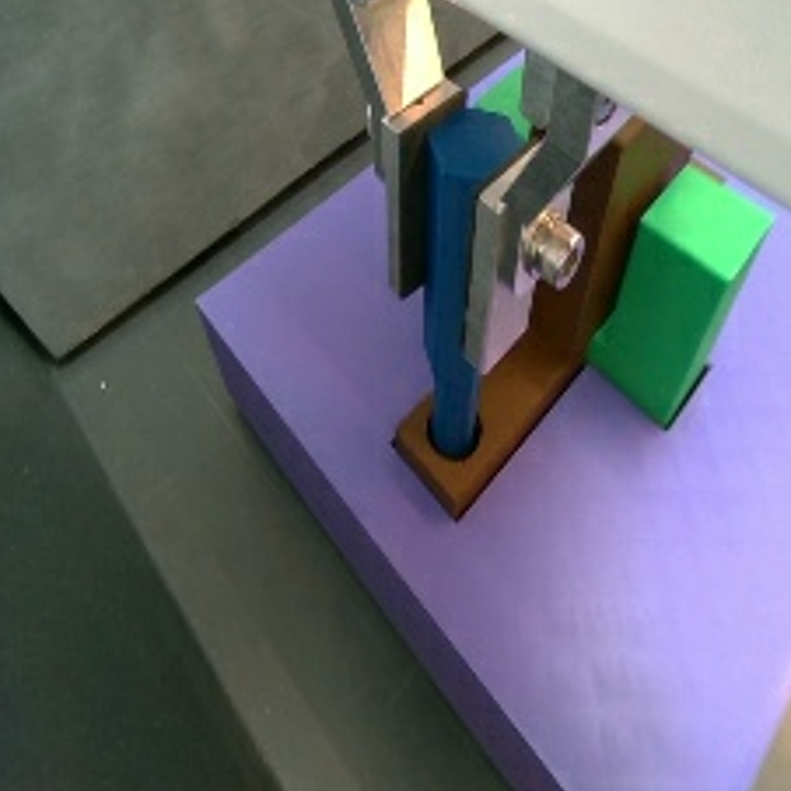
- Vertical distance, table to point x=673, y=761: 5.3 cm
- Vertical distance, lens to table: 21.9 cm
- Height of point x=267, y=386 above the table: 5.4 cm
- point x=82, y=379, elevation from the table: 0.0 cm
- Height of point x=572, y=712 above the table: 5.3 cm
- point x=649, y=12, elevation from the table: 18.8 cm
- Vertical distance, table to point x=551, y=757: 5.3 cm
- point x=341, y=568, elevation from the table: 0.0 cm
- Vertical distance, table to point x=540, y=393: 6.4 cm
